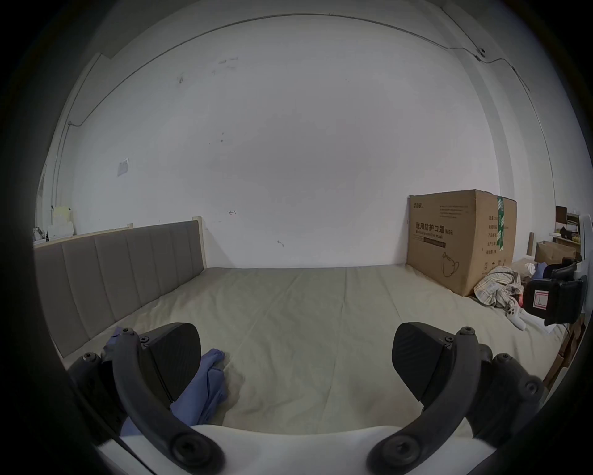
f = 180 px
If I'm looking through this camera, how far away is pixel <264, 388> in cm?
28.5
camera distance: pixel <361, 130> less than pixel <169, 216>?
Yes.
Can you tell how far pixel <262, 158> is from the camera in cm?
109.3
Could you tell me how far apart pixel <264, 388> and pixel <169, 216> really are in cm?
141.8
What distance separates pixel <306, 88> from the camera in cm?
98.7
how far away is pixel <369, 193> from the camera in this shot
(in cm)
109.3
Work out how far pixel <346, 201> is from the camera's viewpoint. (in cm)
111.0
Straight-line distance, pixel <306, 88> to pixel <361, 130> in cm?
52.7
